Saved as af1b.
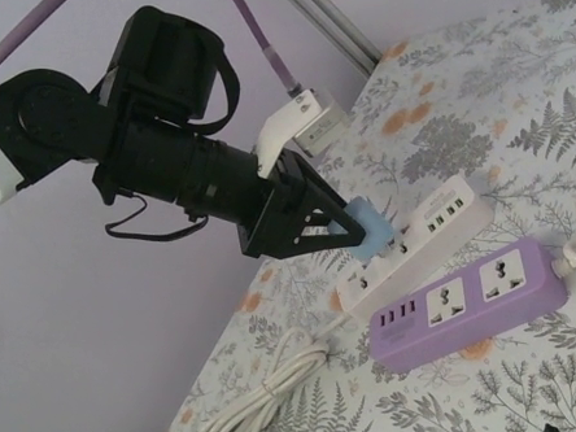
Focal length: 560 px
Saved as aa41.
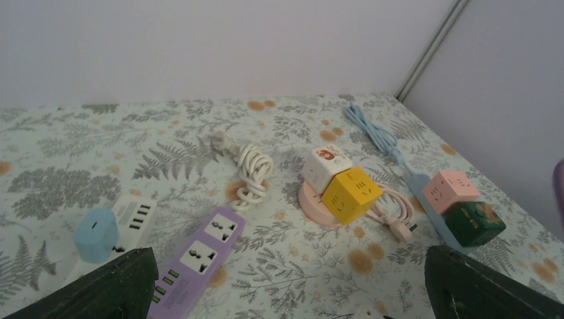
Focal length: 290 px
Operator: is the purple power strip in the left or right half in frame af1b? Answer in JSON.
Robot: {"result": "right"}
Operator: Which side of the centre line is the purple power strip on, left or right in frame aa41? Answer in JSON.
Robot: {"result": "left"}
